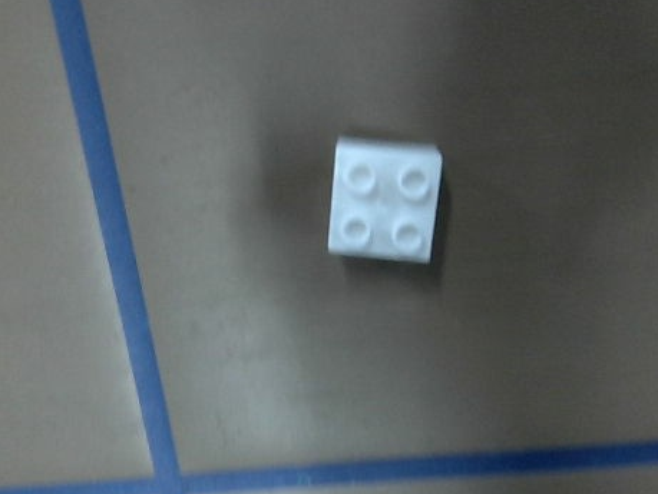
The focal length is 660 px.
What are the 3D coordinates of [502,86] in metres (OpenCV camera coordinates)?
(0.054, -0.050, 0.212)

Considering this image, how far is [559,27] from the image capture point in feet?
0.677

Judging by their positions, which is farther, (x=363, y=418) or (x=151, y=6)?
(x=363, y=418)

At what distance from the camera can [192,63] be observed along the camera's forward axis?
215 millimetres

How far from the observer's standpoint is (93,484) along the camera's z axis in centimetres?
26.0

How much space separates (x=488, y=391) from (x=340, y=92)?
4.66 inches

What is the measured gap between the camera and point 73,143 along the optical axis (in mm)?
224

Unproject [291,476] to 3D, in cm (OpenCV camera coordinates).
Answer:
(-1.4, 8.9, 25.5)

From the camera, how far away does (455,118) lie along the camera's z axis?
21.5 cm

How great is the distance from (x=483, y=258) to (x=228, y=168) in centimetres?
9.1

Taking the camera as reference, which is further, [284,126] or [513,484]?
[513,484]

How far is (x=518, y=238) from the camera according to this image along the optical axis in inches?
8.84

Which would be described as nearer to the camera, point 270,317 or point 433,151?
point 433,151

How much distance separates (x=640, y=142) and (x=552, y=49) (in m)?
0.041

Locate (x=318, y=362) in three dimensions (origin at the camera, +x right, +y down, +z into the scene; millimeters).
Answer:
(-4, 42, 241)

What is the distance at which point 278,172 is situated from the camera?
0.223 m

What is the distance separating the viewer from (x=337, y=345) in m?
0.239

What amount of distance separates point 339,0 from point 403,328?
0.111m

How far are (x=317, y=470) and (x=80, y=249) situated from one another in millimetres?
121

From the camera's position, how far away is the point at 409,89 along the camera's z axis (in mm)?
214

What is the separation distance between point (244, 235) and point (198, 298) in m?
0.029
